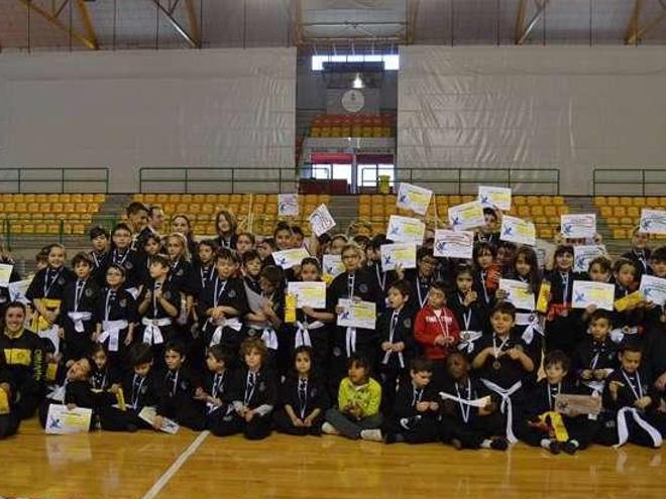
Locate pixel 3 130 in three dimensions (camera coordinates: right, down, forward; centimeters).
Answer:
(-956, -346, 2039)

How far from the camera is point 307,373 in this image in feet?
17.9

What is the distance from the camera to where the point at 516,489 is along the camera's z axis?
4295mm

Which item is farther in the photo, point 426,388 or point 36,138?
point 36,138

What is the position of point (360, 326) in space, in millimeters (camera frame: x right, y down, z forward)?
(224, 623, 5781)

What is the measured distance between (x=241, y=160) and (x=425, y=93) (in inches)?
217

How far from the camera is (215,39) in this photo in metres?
21.1

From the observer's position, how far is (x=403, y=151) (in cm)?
1992

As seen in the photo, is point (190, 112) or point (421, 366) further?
point (190, 112)

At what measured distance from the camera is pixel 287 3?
66.3 feet

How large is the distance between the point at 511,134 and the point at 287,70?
649cm

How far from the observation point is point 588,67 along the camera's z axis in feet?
63.6

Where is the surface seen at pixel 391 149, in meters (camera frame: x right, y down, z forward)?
(1.88, -3.25, 23.17)

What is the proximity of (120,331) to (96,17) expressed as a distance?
1757cm

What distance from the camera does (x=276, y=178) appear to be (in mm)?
20075

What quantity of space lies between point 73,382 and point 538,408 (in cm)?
356

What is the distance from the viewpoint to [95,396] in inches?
216

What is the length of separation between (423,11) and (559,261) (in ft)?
52.6

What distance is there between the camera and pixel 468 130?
1974 cm

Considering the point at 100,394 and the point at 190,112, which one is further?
the point at 190,112

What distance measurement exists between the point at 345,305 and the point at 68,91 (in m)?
17.1
